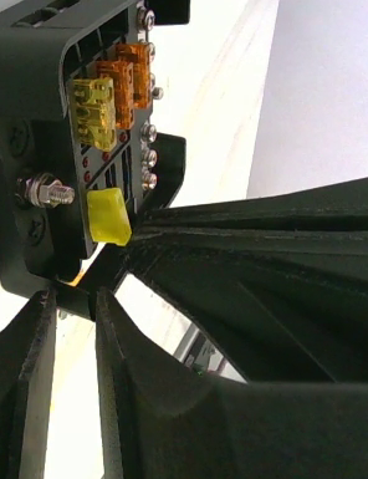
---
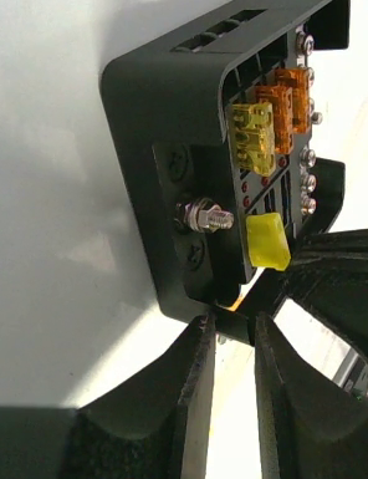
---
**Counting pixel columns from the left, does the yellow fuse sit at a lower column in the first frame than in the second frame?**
yes

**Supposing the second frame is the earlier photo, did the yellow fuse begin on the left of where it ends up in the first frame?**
no

